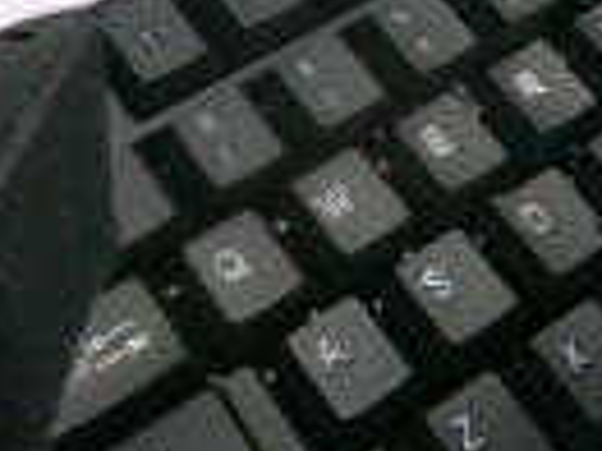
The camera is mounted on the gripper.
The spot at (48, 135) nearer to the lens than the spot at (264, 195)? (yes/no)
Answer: Yes
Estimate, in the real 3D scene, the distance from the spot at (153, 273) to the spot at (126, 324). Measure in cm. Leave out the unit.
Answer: 1.0
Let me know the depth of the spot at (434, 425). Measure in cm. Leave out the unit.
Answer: 13.4
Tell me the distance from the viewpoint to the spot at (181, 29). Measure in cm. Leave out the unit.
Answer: 15.8
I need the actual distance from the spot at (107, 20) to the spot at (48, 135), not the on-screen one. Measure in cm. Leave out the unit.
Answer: 7.6
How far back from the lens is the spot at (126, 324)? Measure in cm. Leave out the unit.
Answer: 13.7
